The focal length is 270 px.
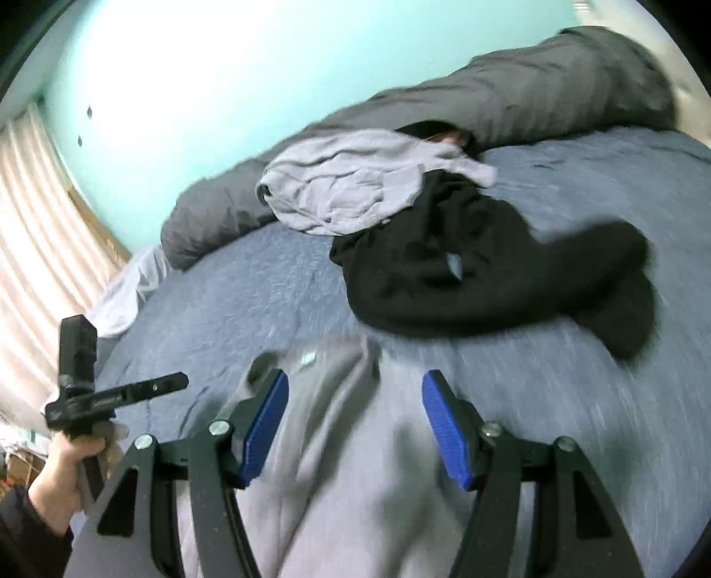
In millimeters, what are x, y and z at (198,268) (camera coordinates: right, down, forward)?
(-550, -126, 831)

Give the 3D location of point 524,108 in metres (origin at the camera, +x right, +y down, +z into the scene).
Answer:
(0.353, -0.413, 0.377)

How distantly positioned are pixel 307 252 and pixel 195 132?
2.977ft

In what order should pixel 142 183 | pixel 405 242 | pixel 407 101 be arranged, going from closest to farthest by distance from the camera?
1. pixel 405 242
2. pixel 407 101
3. pixel 142 183

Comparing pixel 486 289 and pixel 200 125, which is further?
pixel 200 125

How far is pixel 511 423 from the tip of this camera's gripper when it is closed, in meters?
0.132

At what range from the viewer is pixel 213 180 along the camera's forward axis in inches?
32.42

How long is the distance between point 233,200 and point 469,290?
756 mm

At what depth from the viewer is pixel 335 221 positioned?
19.72 inches

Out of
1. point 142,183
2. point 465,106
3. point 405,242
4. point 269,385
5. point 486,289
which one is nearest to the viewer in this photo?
point 269,385

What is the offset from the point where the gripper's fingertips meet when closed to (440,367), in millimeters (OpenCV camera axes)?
(74, 19, 103)

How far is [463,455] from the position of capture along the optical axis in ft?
0.225

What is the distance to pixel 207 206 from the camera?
761 mm

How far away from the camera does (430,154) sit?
0.454 meters

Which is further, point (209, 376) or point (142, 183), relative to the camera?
point (142, 183)

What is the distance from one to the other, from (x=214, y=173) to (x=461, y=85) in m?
1.004

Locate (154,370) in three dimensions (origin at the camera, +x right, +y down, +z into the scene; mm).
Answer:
(-468, 152, 491)

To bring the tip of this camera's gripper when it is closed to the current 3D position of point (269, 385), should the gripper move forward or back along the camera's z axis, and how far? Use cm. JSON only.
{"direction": "back", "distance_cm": 2.5}

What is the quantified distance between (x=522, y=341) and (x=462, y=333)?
0.193ft

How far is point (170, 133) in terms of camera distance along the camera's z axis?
2.710ft

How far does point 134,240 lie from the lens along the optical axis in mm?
1353

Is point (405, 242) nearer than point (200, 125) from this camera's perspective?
Yes

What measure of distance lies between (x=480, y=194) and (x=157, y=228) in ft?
5.371

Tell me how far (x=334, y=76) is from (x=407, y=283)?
31.84 inches

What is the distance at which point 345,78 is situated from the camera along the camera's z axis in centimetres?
64.6

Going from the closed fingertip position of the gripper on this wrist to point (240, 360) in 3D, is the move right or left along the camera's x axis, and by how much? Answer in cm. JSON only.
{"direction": "left", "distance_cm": 17.1}

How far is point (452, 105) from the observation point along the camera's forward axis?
0.452 m
